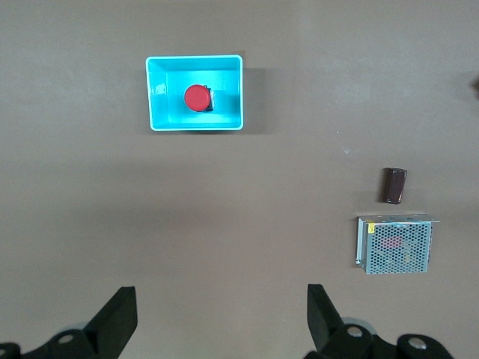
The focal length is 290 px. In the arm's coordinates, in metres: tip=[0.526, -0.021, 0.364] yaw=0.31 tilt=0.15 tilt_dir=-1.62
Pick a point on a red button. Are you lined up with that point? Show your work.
Red button: at (197, 95)
Where the gripper would land: (247, 170)
Error right in the image ≈ -0.068 m
Error up in the image ≈ 0.128 m
Image right, in the arm's axes = (cos(yaw), sin(yaw)) = (cos(0.31), sin(0.31)) = (0.952, 0.305)
Image up, in the arm's axes = (-sin(yaw), cos(yaw)) = (-0.305, 0.952)
Move = error right * image right + error up * image up = -0.068 * (0.952, 0.305) + 0.128 * (-0.305, 0.952) = (-0.104, 0.101) m
Target = tip + move = (0.526, -0.021) + (-0.104, 0.101) = (0.422, 0.080) m
Length of the move = sqrt((-0.104)^2 + 0.101^2) = 0.145 m
Lined up (within 0.02 m)? 0.145 >= 0.02, so no
